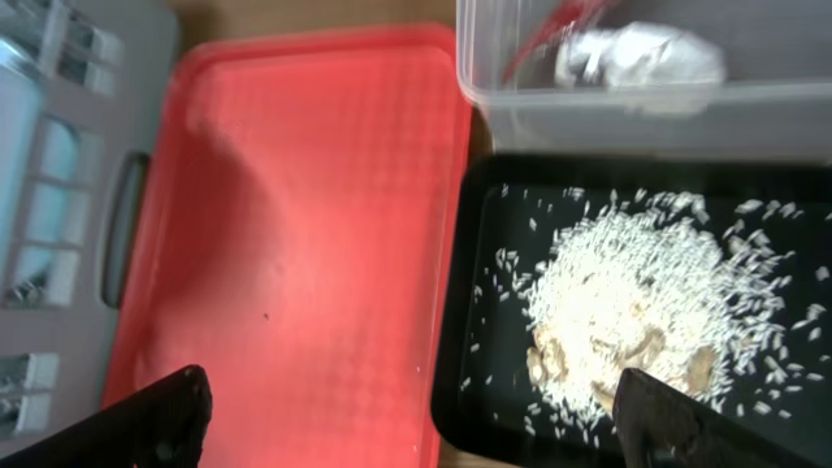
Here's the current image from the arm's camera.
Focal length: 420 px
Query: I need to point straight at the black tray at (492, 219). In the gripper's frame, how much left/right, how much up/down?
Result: right 56 mm and down 46 mm
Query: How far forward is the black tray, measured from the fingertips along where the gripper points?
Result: 211 mm
